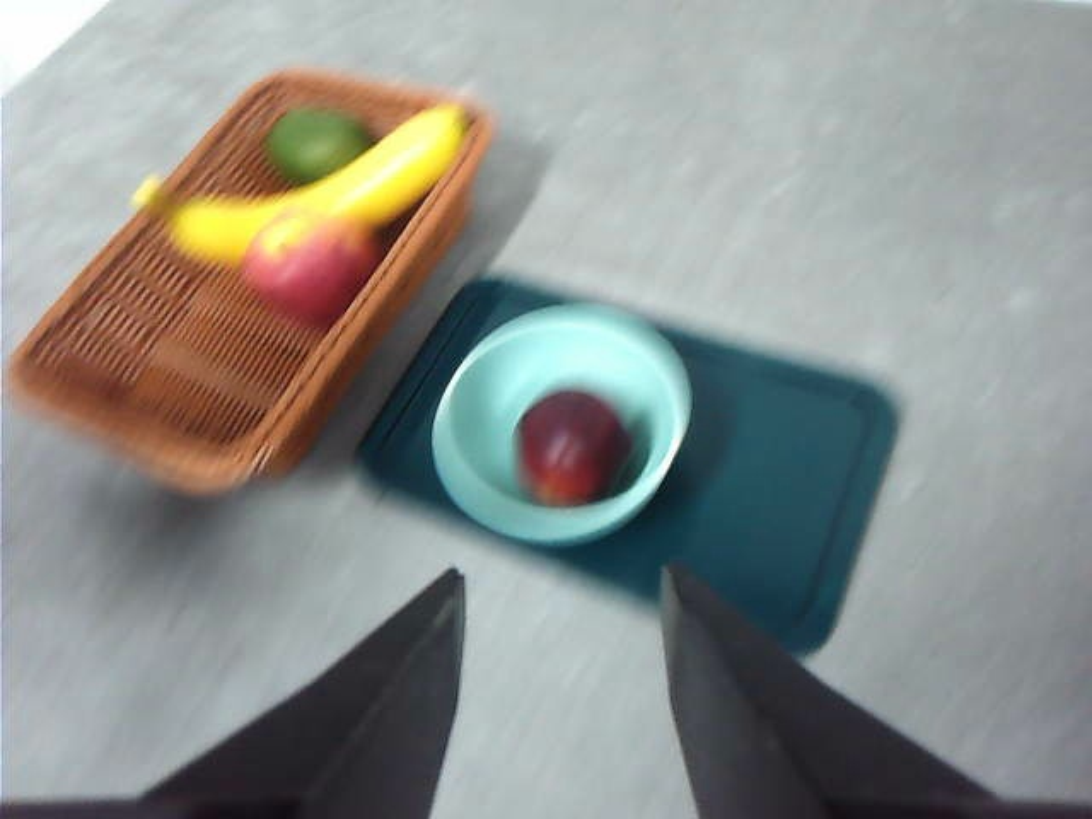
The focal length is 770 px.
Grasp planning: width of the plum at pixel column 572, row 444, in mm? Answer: 55 mm
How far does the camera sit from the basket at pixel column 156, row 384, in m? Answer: 0.484 m
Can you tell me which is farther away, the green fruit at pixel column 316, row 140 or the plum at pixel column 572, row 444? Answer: The green fruit
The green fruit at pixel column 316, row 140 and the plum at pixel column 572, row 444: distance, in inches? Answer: 11.5 in
